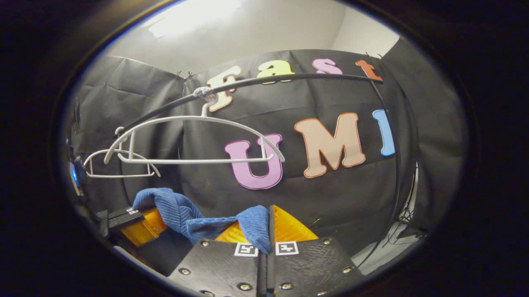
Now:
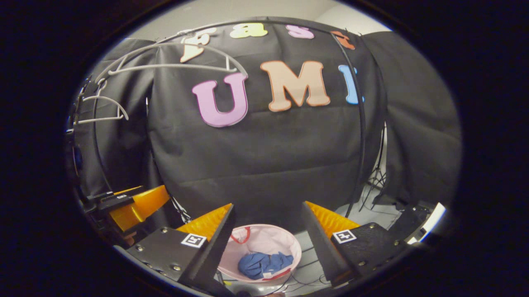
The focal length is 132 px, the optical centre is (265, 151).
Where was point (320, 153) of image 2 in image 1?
[352, 211]
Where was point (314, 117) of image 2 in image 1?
[349, 177]
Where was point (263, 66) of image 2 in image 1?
[297, 126]
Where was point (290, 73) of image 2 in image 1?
[325, 132]
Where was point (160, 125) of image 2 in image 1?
[193, 179]
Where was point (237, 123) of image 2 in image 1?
[271, 187]
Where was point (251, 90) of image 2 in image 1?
[285, 153]
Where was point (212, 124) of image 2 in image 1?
[246, 186]
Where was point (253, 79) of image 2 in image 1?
[287, 142]
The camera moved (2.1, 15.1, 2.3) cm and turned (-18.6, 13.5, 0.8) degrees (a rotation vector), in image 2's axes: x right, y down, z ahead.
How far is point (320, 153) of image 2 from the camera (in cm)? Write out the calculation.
Match in image 1: (352, 211)
Lens distortion: too large to triangulate
Estimated depth ≈ 70.8 cm
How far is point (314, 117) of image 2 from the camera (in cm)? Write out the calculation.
Match in image 1: (349, 177)
Lens distortion: too large to triangulate
Estimated depth ≈ 66.1 cm
